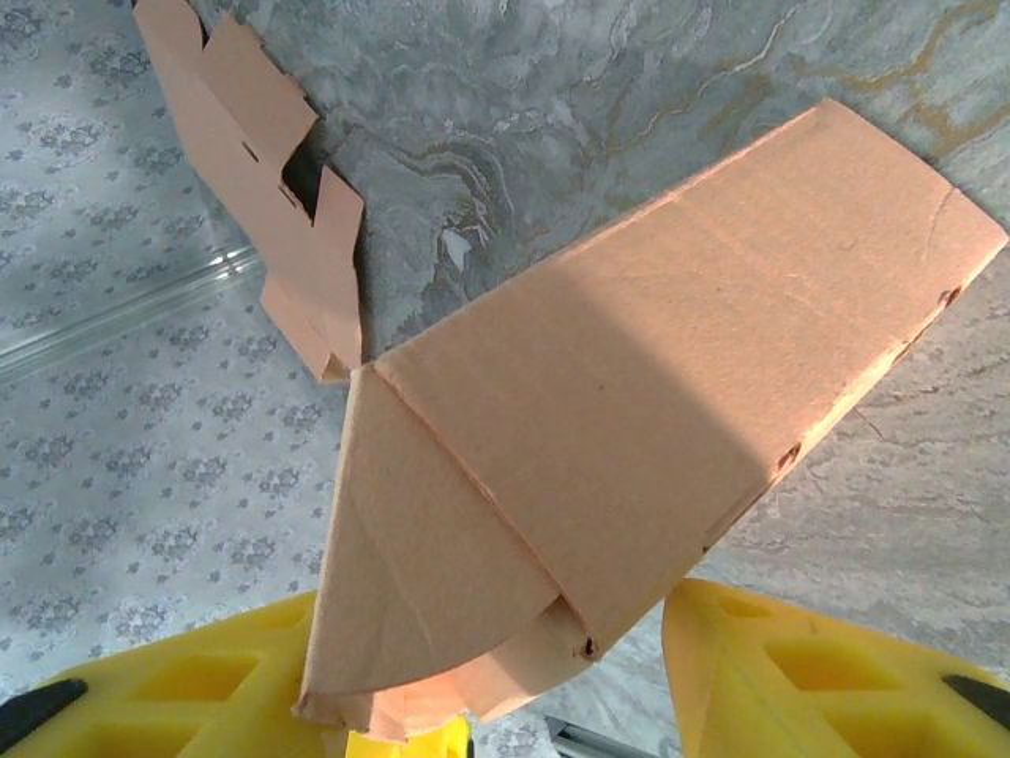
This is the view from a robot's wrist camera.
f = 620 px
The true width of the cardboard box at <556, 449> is 4.4 cm.
